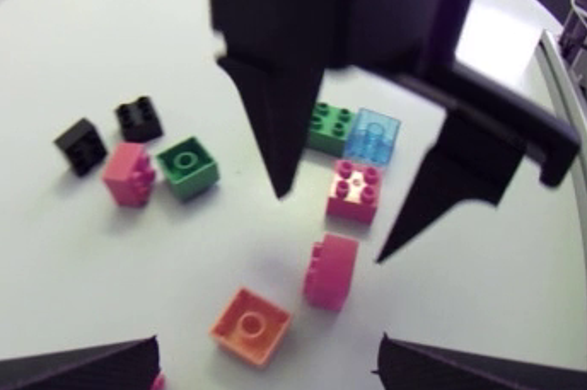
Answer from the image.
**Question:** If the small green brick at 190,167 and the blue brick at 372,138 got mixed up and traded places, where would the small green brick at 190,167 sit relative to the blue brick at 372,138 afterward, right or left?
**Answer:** right

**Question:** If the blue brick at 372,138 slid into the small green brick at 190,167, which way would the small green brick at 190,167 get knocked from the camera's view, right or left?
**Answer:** left

